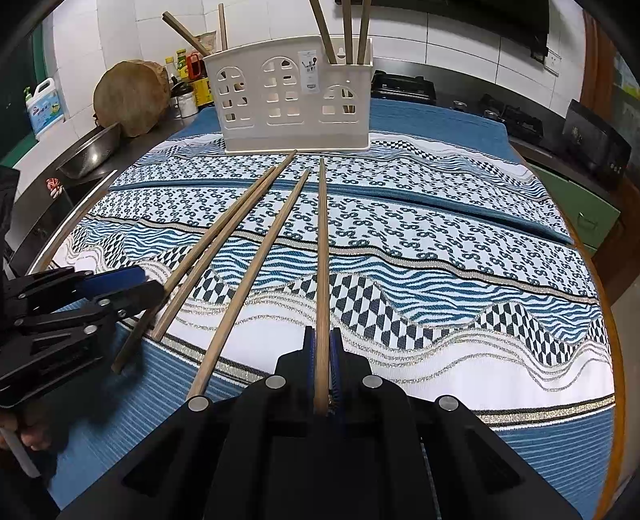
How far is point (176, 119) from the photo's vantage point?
0.640 meters

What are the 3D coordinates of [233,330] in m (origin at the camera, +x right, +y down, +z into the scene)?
(-0.052, 0.041, 0.138)

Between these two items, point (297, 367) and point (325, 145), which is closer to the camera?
point (297, 367)

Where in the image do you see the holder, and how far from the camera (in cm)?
[291, 91], 22.4 cm

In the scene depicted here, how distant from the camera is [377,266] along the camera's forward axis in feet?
0.532

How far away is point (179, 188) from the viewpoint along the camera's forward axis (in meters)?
0.257

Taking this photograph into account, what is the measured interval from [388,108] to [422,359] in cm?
42.9

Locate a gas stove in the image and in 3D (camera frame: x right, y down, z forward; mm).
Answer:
(404,85), at (264, -554, 611)

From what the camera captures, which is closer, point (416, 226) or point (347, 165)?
point (416, 226)

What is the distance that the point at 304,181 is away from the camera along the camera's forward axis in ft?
0.752

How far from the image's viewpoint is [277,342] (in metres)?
0.132

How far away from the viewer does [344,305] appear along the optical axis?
0.145m

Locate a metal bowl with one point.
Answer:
[90,152]

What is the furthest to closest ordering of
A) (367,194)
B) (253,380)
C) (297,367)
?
(367,194), (253,380), (297,367)

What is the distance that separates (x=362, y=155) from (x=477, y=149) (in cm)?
19.6

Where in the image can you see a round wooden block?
[133, 97]

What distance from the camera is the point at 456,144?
0.973 ft

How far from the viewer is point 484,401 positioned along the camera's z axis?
9.8 centimetres

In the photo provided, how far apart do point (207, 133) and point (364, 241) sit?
1.258 feet

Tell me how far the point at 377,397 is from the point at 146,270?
0.200m

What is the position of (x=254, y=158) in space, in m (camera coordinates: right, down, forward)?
(-0.079, -0.125, 0.279)
